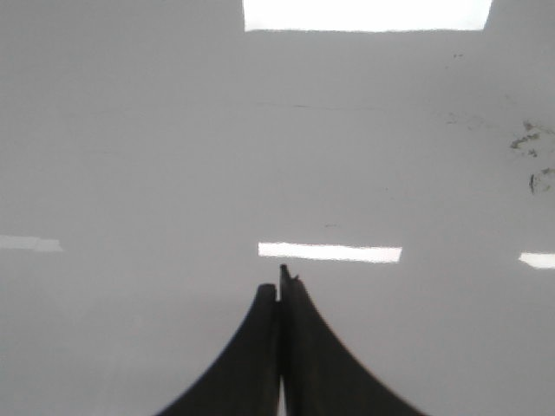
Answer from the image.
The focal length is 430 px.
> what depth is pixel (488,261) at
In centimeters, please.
Around 32 centimeters.
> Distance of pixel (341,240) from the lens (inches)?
Estimated at 13 inches.
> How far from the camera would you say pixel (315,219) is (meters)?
It's about 0.33 meters away.
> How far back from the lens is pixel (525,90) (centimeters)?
It's roughly 35 centimeters from the lens.
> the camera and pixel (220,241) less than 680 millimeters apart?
yes
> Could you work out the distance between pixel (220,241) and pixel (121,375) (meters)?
Roughly 0.12 meters.
